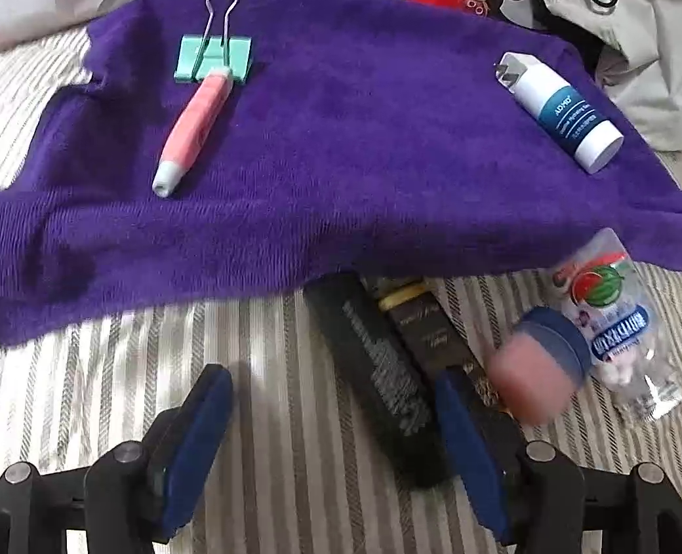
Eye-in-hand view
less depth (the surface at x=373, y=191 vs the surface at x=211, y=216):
the surface at x=211, y=216
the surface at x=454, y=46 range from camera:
26.1 cm
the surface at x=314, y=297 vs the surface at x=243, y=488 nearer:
the surface at x=243, y=488
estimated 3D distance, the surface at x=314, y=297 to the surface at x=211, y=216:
4.6 cm
